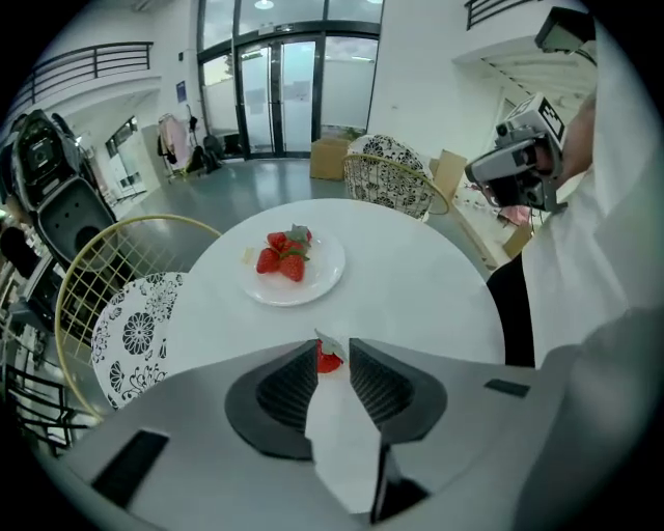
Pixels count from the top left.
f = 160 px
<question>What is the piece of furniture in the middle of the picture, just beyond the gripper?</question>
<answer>It is a round white table.</answer>
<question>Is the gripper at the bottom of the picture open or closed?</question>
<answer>Partly open, with a narrow gap</answer>
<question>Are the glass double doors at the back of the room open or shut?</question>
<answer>The glass double doors are shut.</answer>
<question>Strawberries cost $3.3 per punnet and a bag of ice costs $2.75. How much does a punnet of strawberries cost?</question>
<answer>A punnet of strawberries costs $3.3.</answer>
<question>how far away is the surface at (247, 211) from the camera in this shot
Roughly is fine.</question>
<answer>I'd estimate 1632 millimetres.</answer>
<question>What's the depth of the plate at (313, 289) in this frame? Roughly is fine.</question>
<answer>It's roughly 184 millimetres from the lens.</answer>
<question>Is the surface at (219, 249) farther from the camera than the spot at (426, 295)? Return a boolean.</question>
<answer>True</answer>
